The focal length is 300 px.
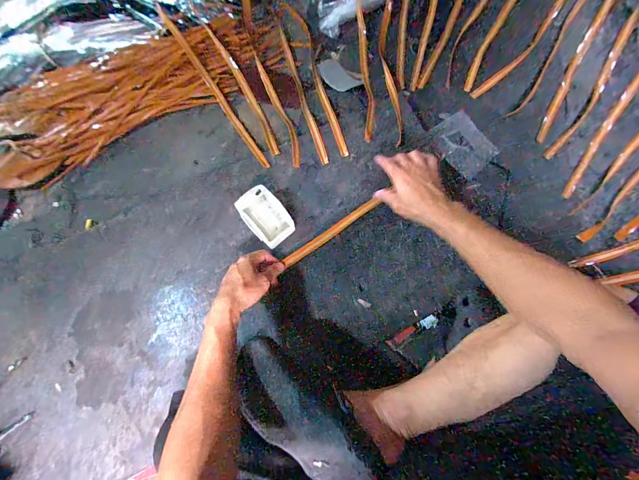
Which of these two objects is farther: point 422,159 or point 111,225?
point 111,225

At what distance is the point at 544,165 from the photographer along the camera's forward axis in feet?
2.098

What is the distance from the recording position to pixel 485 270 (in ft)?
1.351

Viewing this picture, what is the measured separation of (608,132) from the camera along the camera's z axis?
61.7 centimetres

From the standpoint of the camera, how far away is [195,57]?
648 mm

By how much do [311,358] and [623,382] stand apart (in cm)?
35.5

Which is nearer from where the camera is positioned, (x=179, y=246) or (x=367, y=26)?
(x=179, y=246)

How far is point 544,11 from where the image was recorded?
2.236ft

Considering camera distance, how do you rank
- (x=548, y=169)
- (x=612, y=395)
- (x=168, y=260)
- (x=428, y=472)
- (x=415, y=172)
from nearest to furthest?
(x=612, y=395), (x=428, y=472), (x=415, y=172), (x=168, y=260), (x=548, y=169)

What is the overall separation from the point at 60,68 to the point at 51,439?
749 millimetres

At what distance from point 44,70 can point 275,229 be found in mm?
652

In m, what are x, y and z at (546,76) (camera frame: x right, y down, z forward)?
(0.492, -0.355, 0.656)

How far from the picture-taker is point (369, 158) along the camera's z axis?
1.951ft

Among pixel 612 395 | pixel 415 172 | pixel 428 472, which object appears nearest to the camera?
pixel 612 395

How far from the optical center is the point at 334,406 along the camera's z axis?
0.438 m

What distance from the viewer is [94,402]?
51.5cm

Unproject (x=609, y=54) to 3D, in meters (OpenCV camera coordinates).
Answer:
(0.633, -0.405, 0.658)

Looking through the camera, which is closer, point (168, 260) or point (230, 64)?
point (168, 260)

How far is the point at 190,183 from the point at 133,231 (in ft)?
0.477

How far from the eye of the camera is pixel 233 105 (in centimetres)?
66.0

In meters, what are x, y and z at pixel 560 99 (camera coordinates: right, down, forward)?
(0.514, -0.300, 0.645)

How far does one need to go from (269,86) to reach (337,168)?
0.257 metres

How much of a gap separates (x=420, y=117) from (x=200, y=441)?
0.667 m
